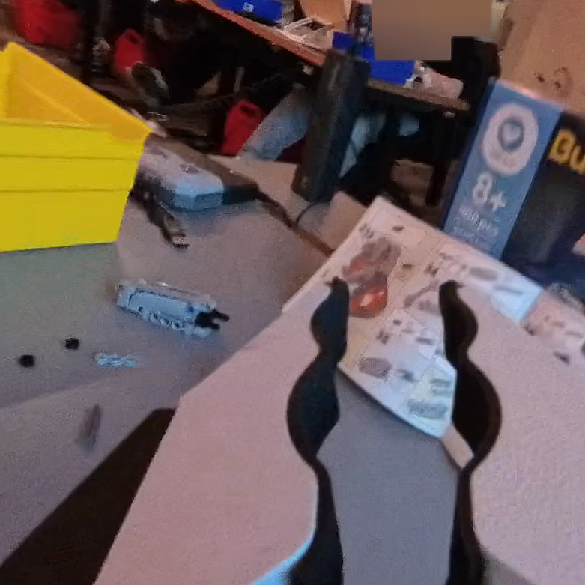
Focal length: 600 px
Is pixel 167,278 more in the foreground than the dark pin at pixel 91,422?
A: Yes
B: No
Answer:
B
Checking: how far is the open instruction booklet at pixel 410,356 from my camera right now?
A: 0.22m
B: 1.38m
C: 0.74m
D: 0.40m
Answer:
D
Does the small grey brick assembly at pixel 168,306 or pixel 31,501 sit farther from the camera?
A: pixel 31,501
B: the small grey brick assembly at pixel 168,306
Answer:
B
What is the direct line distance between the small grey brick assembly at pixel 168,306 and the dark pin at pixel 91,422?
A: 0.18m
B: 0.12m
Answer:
B
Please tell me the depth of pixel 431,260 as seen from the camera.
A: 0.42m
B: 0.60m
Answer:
A
